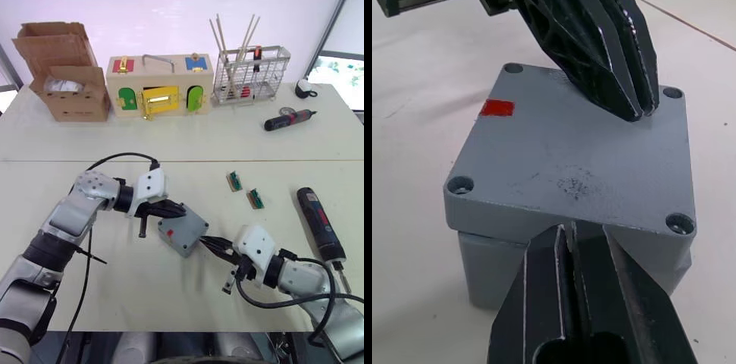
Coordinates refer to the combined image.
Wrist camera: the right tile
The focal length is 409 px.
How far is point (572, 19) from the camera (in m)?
0.138
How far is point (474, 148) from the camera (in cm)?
12.1
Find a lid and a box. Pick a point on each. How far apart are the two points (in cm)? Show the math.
Lid: pixel (572, 163), depth: about 11.9 cm
Box: pixel (493, 268), depth: about 12.5 cm
Difference in the image plane: about 4.0 cm
Depth difference = 12.5 - 11.9 = 0.6 cm
Total distance = sqrt(difference in the image plane^2 + depth difference^2) = sqrt(4.0^2 + 0.6^2) = 4.0 cm
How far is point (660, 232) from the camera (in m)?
0.101
